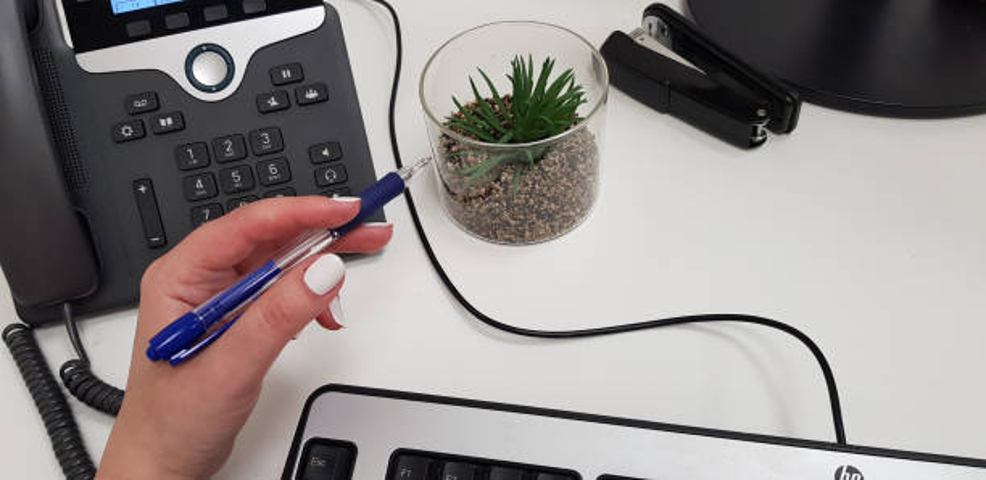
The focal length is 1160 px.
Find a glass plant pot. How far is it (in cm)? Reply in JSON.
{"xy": [514, 168], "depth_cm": 53.6}
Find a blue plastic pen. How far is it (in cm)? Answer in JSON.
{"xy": [263, 277], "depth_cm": 48.4}
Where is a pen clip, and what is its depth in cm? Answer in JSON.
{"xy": [200, 343], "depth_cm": 47.3}
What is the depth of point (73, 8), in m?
0.555
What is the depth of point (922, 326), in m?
0.518
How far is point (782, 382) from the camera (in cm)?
50.8
